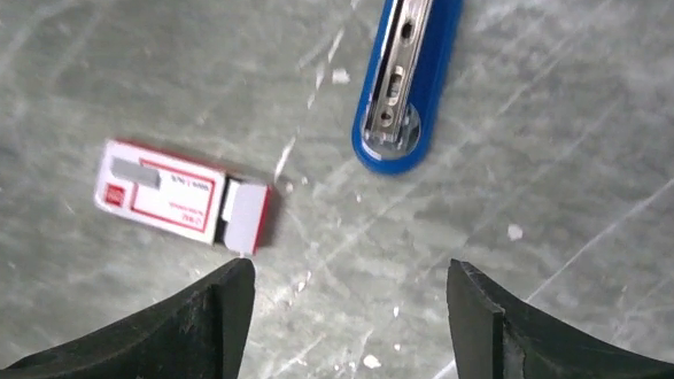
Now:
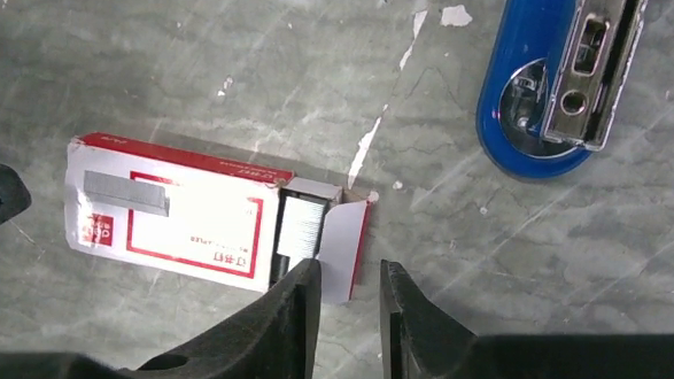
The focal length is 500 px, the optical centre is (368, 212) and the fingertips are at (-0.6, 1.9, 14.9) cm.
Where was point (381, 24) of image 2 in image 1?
[297, 81]
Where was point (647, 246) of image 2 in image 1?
[467, 226]
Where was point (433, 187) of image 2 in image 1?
[326, 182]
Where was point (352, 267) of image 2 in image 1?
[256, 230]
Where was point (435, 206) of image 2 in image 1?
[328, 194]
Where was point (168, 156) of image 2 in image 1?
[163, 152]
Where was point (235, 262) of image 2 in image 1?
[195, 221]
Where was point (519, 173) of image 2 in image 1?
[376, 171]
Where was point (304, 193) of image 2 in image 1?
[243, 180]
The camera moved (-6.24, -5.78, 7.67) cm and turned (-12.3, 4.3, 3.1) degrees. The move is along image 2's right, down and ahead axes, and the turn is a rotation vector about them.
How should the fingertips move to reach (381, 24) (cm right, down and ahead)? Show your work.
Match in image 1: (297, 81)
Lens distortion: small
Corrected for the turn = (297, 81) rotated by (12.3, -4.3, -3.1) degrees = (239, -40)
Disparity in x = 239 - 381 = -142 px
Pixels from centre = 239 - 368 = -129 px
Depth = (focal length * move right - pixels from centre * move ahead) / disparity = (500 * (-6.24) - (-129) * 7.67) / (-142) = (-3120 - (-989.43)) / (-142) = -2130.57 / (-142) = 15.0 cm
Right of the camera = (x - centre x) * depth / focal length = (381 - 368) * 15.0 / 500 = 0.4 cm
Down from the camera = (y - centre y) * depth / focal length = (24 - 212) * 15.0 / 500 = -5.6 cm
Offset = (right, down, depth) - fingertips = (0.4, -5.6, 15.0) - (-0.6, 1.9, 14.9) = (1.0, -7.5, 0.1) cm
Is that point where the fingertips would close? no
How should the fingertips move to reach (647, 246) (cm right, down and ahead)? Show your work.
Match in image 1: (467, 226)
Lens distortion: small
Corrected for the turn = (467, 226) rotated by (12.3, -4.3, -3.1) degrees = (428, 114)
Disparity in x = 428 - 647 = -219 px
Pixels from centre = 428 - 368 = 60 px
Depth = (focal length * move right - pixels from centre * move ahead) / disparity = (500 * (-6.24) - 60 * 7.67) / (-219) = (-3120 - 460.2) / (-219) = -3580.2 / (-219) = 16.3 cm
Right of the camera = (x - centre x) * depth / focal length = (647 - 368) * 16.3 / 500 = 9.1 cm
Down from the camera = (y - centre y) * depth / focal length = (246 - 212) * 16.3 / 500 = 1.1 cm
Offset = (right, down, depth) - fingertips = (9.1, 1.1, 16.3) - (-0.6, 1.9, 14.9) = (9.7, -0.8, 1.4) cm
Is that point where the fingertips would close? no
